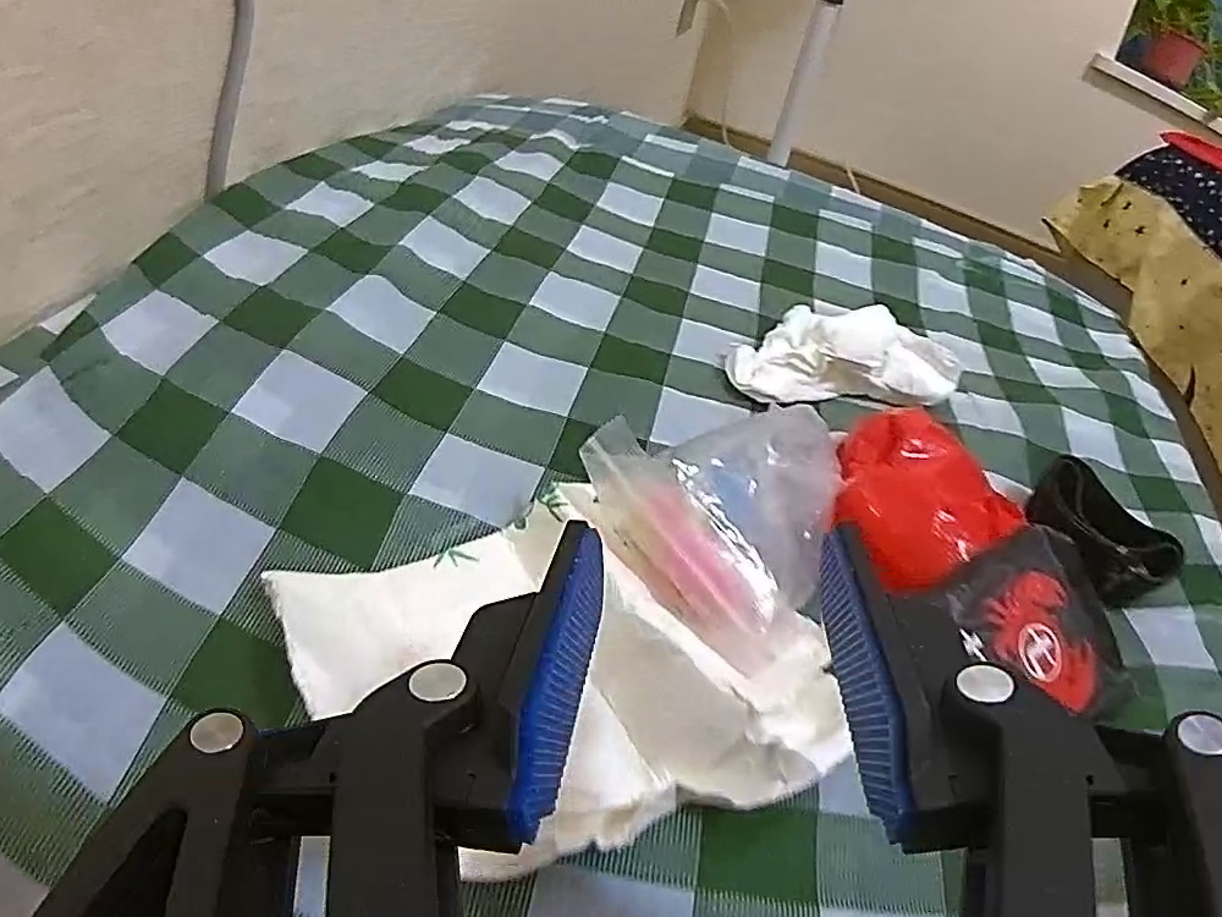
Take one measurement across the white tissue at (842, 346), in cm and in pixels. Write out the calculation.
Real size ≈ 3.3 cm
Edges: (842, 393), (843, 311)
Size in pixels = √((843 − 842)² + (393 − 311)²) = 82 px
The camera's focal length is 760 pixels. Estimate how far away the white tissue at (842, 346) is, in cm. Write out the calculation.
Distance = focal length × real size / size in pixels = 760 × 3.3 / 82 = 30.6 cm
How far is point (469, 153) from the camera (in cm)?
38.6
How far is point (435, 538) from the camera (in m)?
0.18
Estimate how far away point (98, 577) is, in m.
0.13
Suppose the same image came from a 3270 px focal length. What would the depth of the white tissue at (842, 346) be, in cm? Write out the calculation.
Distance = focal length × real size / size in pixels = 3270 × 3.3 / 82 = 131.6 cm
